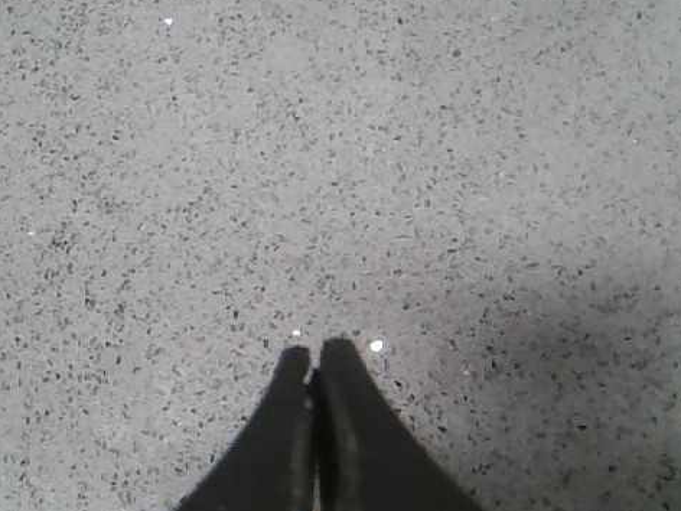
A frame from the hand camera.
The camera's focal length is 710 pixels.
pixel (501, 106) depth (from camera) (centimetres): 27.4
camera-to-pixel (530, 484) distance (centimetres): 23.6
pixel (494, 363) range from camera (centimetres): 24.7
